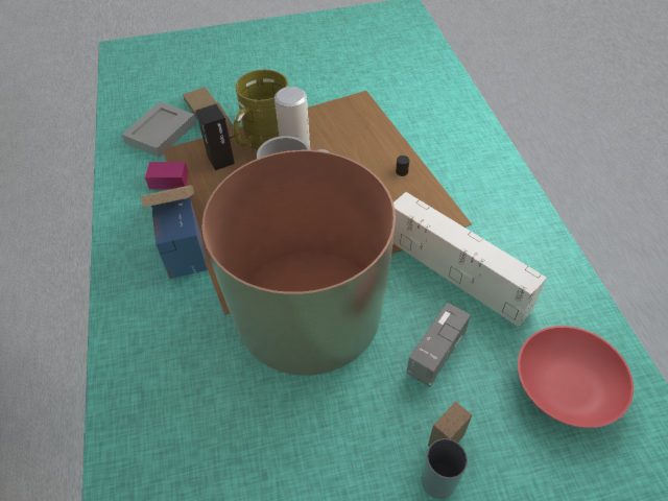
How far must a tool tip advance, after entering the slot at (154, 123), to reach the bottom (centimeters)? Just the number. 0.6
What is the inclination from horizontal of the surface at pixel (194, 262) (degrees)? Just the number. 90
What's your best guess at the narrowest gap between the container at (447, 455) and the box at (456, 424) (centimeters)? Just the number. 0.5
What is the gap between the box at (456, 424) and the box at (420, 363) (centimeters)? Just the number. 5.3
